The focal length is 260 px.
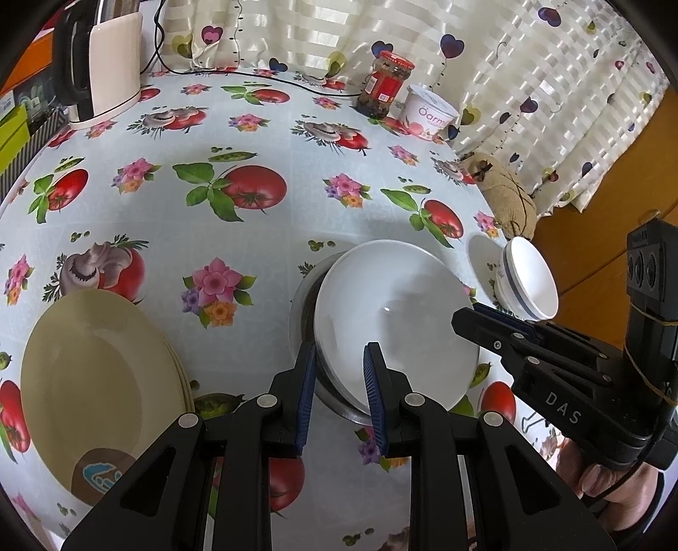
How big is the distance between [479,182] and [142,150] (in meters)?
0.721

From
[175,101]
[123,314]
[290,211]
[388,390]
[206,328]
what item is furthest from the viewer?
[175,101]

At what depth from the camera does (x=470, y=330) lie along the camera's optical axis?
0.147 meters

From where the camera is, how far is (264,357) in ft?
0.577

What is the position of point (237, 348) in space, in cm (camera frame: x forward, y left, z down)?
(17.2, 7.1, 4.5)

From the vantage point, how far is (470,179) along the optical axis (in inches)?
16.34

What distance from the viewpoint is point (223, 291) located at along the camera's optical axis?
187 millimetres

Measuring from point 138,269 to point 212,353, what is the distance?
0.096 meters

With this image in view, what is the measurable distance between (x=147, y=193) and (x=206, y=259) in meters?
0.108

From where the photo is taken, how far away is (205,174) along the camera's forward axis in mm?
230

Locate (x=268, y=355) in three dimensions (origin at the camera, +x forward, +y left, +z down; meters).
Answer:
(0.177, 0.049, 0.051)

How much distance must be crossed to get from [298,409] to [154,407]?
0.348ft

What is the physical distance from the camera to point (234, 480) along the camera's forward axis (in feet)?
0.149

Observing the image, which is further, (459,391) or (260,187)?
(260,187)

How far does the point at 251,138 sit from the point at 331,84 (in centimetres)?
32.4

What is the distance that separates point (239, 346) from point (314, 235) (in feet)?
0.400

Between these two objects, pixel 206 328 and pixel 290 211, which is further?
pixel 290 211

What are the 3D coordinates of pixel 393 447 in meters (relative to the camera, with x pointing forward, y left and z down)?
(0.065, -0.016, 0.048)

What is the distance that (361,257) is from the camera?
0.159 meters

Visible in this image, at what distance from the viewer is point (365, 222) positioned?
0.885ft

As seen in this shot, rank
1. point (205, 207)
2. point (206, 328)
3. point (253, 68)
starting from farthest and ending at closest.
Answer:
point (253, 68), point (205, 207), point (206, 328)

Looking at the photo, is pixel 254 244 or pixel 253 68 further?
pixel 253 68

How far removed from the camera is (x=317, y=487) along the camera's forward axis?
14.3 cm
